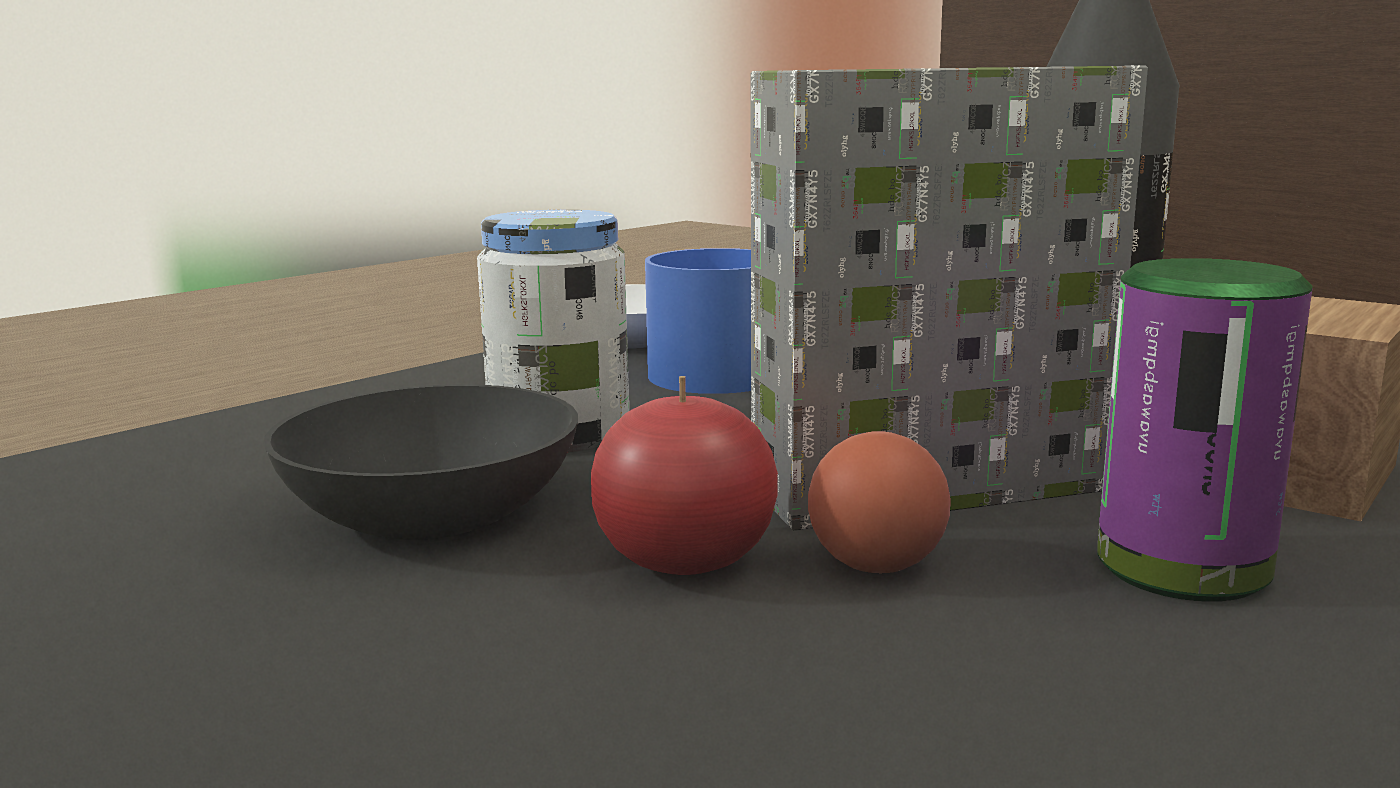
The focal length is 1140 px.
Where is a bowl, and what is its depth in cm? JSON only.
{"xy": [423, 445], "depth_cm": 57.6}
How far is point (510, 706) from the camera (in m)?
0.37
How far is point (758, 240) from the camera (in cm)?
51.5
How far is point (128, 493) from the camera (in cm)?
56.4
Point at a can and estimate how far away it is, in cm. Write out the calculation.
Location: (1201, 425)
Edge pixels: (1187, 599), (1218, 259)
Span in the image = √((1218 - 1187)² + (599 - 259)²) = 341 px
Actual span ≈ 12.9 cm
Distance from the camera = focal length · actual span / span in the image = 1140 · 12.9 / 341 = 43.1 cm
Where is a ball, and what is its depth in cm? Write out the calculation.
Location: (879, 502)
Edge pixels: (829, 452), (929, 552)
Span in the image = √((929 - 829)² + (552 - 452)²) = 141 px
Actual span ≈ 5.5 cm
Distance from the camera = focal length · actual span / span in the image = 1140 · 5.5 / 141 = 44.5 cm
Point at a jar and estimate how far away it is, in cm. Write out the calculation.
Location: (557, 312)
Edge pixels: (482, 333), (626, 328)
Span in the image = √((626 - 482)² + (333 - 328)²) = 144 px
Actual span ≈ 7.6 cm
Distance from the camera = focal length · actual span / span in the image = 1140 · 7.6 / 144 = 60.2 cm
